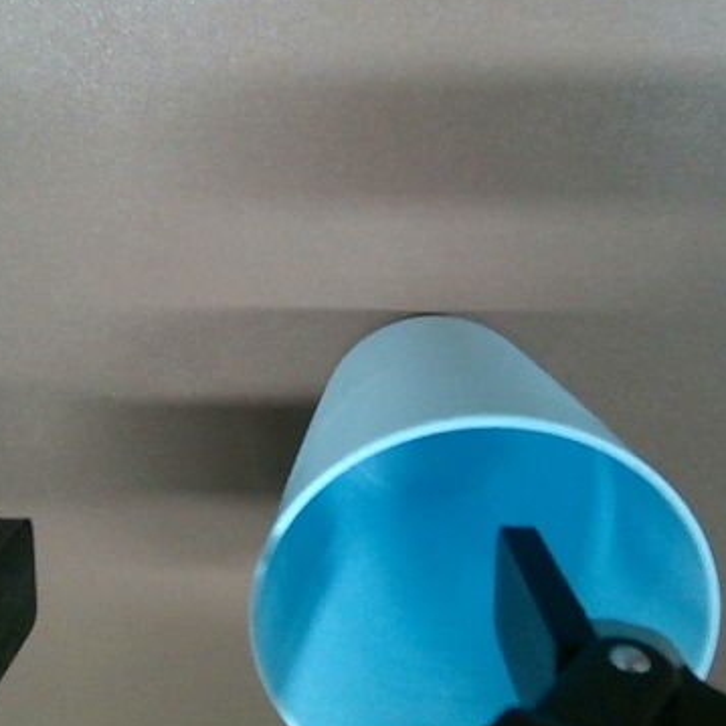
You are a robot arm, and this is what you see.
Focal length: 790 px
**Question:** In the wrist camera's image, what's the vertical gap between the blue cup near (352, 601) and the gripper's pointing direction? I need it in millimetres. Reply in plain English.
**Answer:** Should be 12 mm down.

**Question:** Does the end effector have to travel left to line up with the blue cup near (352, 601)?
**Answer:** no

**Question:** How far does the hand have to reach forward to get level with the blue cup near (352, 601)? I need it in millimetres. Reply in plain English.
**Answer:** 8 mm along the approach axis.

